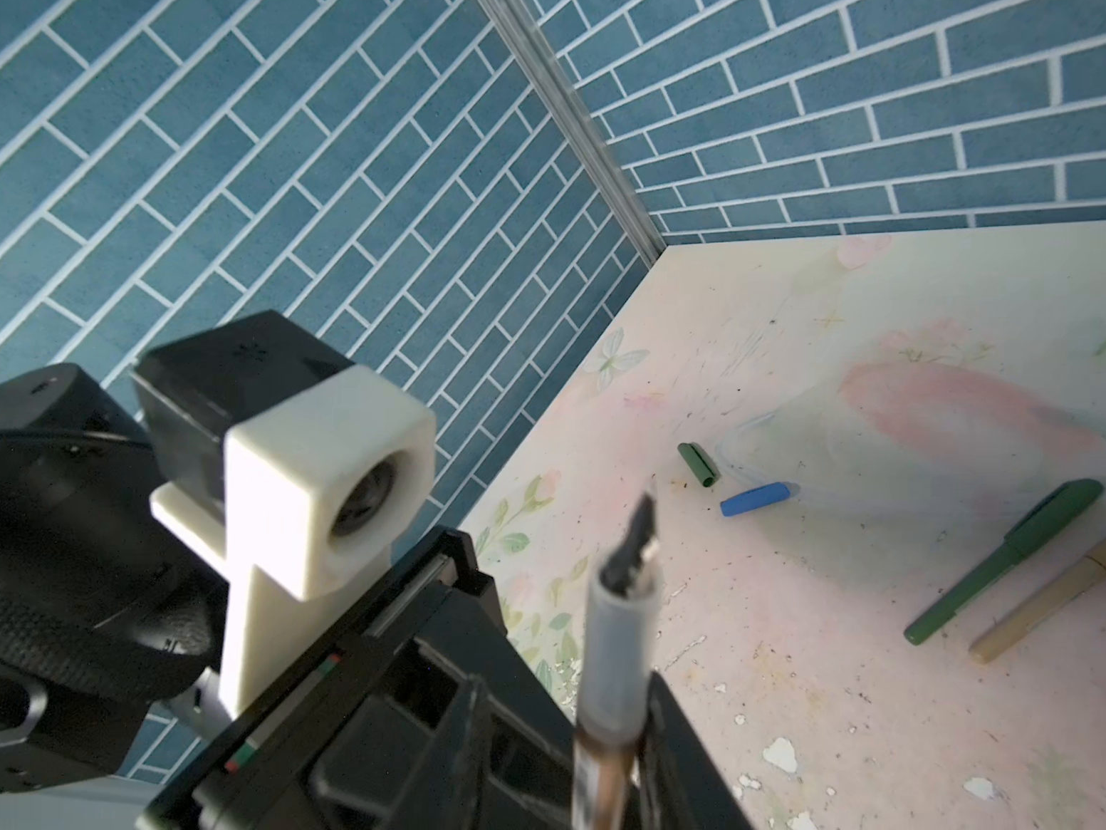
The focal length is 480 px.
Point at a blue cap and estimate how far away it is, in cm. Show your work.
Position in the image: (755, 499)
Edges: (721, 509), (790, 488)
Size in pixels = sqrt((790 - 721)^2 + (509 - 488)^2) = 72 px
Real size: about 6.0 cm
Depth = focal length * real size / size in pixels = 480 * 6.0 / 72 = 40.0 cm
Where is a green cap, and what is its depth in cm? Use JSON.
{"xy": [698, 464], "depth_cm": 48.3}
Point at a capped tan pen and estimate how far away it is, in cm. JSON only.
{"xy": [1088, 581], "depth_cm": 26.8}
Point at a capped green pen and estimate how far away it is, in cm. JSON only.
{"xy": [1006, 567], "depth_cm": 29.3}
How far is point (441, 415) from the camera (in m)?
0.71
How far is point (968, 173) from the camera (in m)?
0.43
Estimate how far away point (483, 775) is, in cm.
8.9
